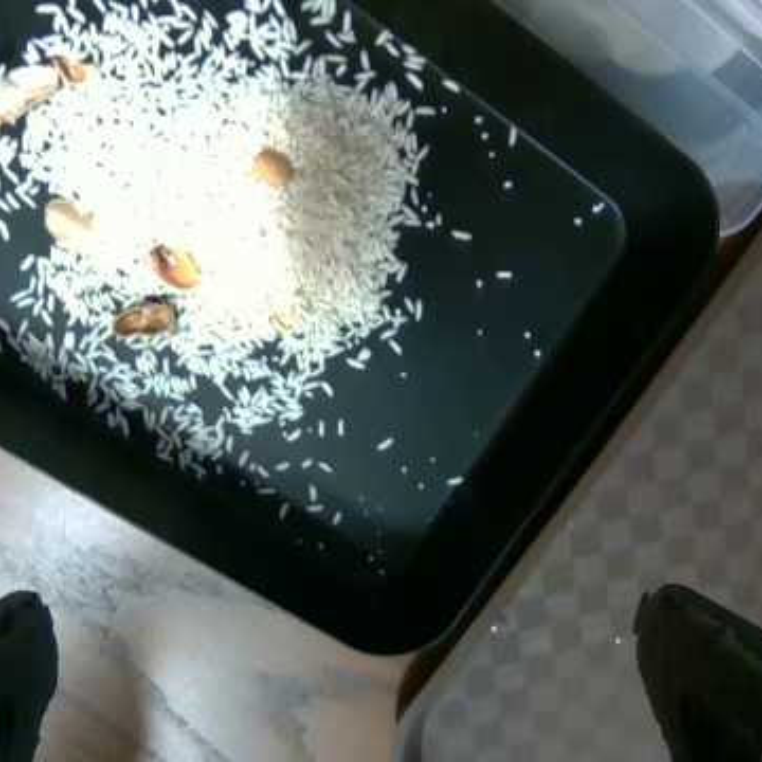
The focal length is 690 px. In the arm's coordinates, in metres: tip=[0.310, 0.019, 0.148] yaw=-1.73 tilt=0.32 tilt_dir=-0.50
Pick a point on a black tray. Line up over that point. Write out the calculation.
Black tray: at (382, 574)
Going straight down, the gripper lands at: (291, 410)
Gap right in the picture ≈ 0.035 m
Gap up in the picture ≈ -0.064 m
Picture right, in the arm's axes = (cos(yaw), sin(yaw)) = (cos(-1.73), sin(-1.73)) = (-0.159, -0.987)
Picture up, in the arm's axes = (-sin(yaw), cos(yaw)) = (0.987, -0.159)
Move = gap right × picture right + gap up × picture up = 0.035 × (-0.159, -0.987) + (-0.064) × (0.987, -0.159) = (-0.069, -0.024) m
New position = tip + move = (0.310, 0.019) + (-0.069, -0.024) = (0.241, -0.005) m
Length of the move = √((-0.069)² + (-0.024)²) = 0.073 m
Lined up before moving (within 0.02 m)? 0.073 ≥ 0.02, so no
